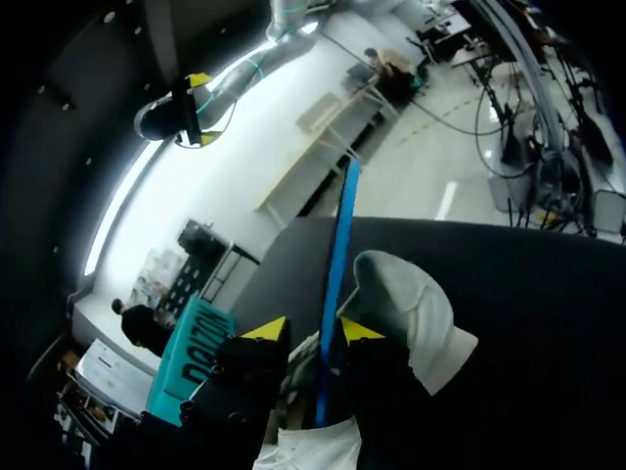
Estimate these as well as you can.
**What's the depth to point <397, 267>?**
About 0.12 m.

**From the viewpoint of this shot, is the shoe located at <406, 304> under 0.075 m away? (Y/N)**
N.

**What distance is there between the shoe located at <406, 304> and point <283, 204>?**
About 2.98 m.

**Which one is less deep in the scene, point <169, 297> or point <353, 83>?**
Point <169, 297>.

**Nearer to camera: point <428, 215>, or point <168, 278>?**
Point <428, 215>.

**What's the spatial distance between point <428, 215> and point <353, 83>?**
About 3.30 m.

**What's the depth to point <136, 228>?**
About 2.17 m.

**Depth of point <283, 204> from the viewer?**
About 2.98 m.

